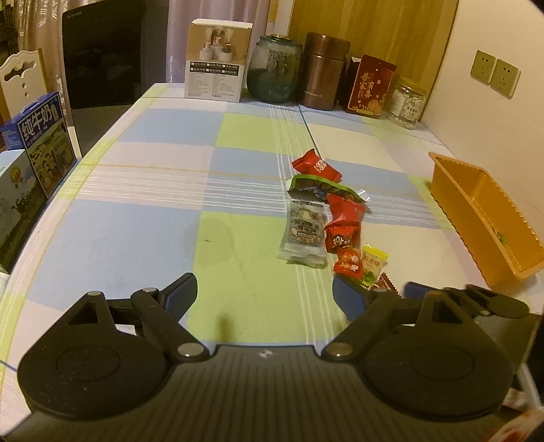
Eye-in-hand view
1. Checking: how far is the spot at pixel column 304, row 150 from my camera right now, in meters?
0.428
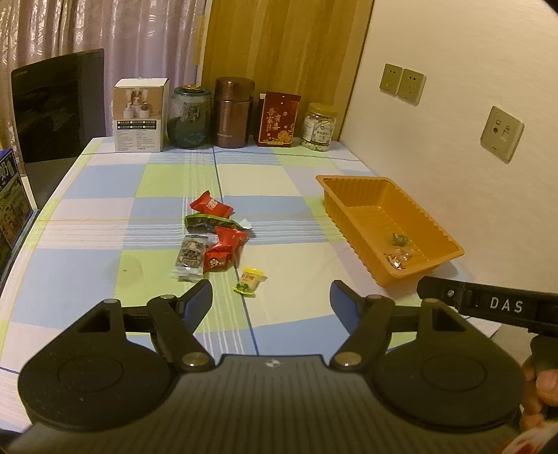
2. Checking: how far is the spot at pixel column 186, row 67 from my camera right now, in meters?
1.268
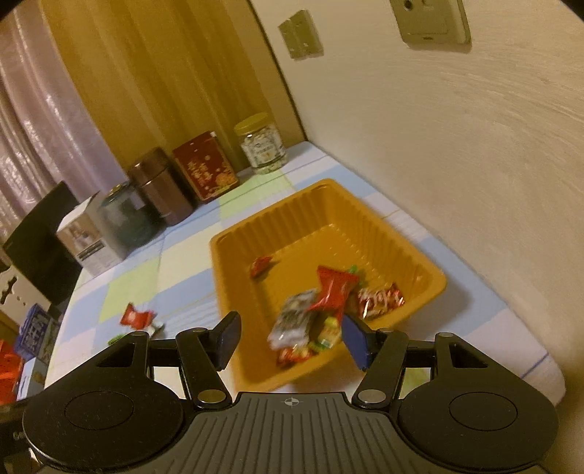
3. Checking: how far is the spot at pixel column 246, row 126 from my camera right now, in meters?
0.598
